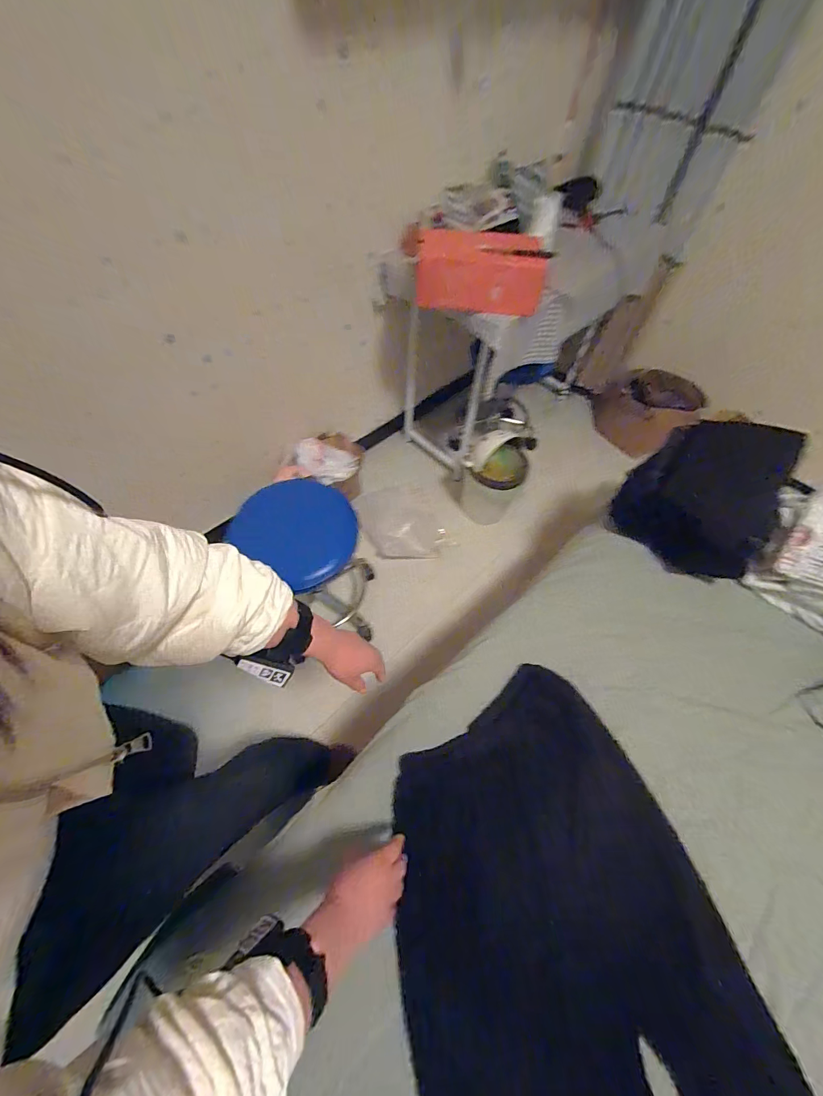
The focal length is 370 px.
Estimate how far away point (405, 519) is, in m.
1.532
